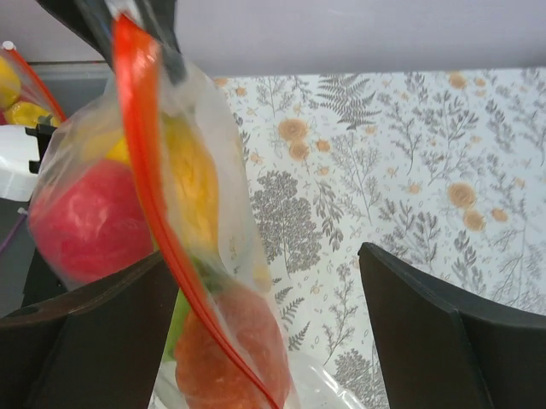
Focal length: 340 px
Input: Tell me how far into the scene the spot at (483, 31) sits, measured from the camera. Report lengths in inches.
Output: Approximately 21.8 inches.
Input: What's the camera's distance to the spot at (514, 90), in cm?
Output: Approximately 55.8 centimeters.
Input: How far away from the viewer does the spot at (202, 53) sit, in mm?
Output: Approximately 588 millimeters.
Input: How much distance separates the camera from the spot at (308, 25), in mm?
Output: Approximately 539 millimeters.
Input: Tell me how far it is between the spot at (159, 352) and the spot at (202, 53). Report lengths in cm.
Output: Approximately 57.6 centimeters.
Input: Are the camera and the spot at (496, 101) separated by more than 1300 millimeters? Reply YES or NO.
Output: NO.
